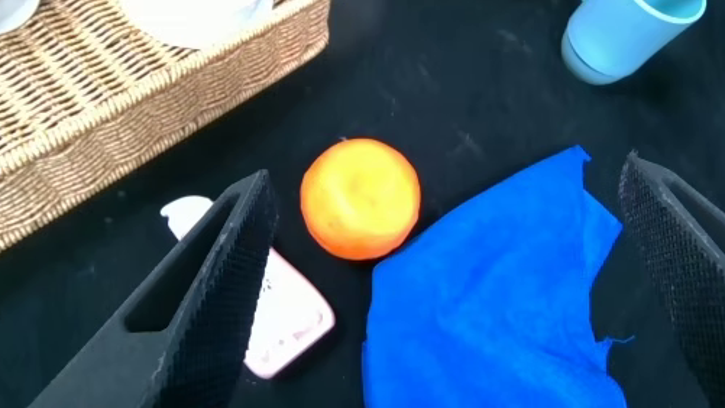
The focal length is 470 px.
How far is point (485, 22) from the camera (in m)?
0.42
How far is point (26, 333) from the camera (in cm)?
24.6
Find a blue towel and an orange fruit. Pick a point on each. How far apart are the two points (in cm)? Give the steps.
Blue towel: pixel (486, 378), depth ≈ 26.8 cm
Orange fruit: pixel (358, 191), depth ≈ 27.0 cm
Difference across the image ≈ 13.0 cm
Depth difference = 27.0 - 26.8 = 0.2 cm
Total distance = √(difference across the image² + depth difference²) = √(13.0² + 0.2²) = 13.0 cm
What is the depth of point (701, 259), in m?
0.09
